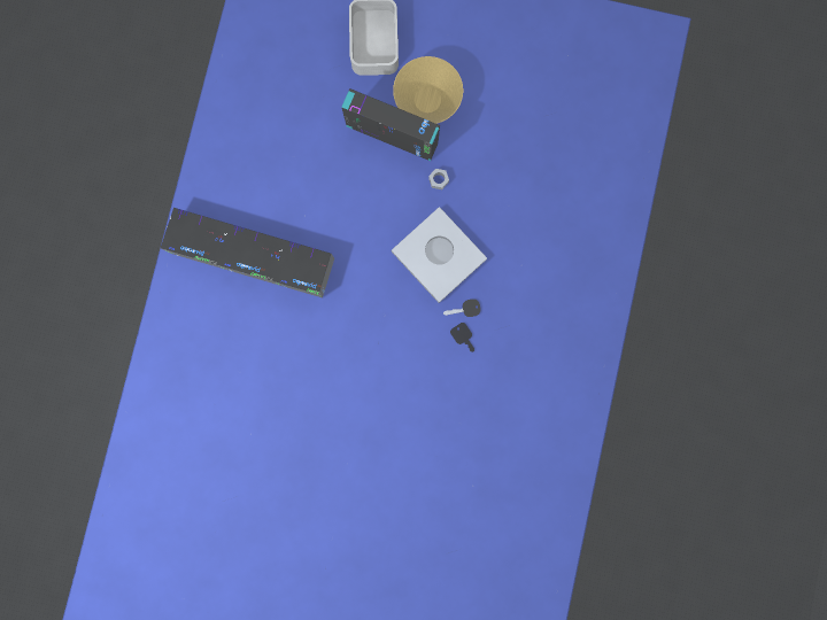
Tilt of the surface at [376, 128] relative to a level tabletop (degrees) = 90
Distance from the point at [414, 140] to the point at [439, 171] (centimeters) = 7
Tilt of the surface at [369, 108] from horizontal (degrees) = 0
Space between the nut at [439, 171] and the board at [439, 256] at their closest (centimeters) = 3
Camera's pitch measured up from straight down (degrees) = 5
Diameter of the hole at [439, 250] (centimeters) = 4
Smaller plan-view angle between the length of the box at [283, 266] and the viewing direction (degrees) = 76
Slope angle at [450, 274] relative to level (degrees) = 0
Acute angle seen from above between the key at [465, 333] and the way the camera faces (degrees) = 36
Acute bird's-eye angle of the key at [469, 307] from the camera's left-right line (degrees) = 11
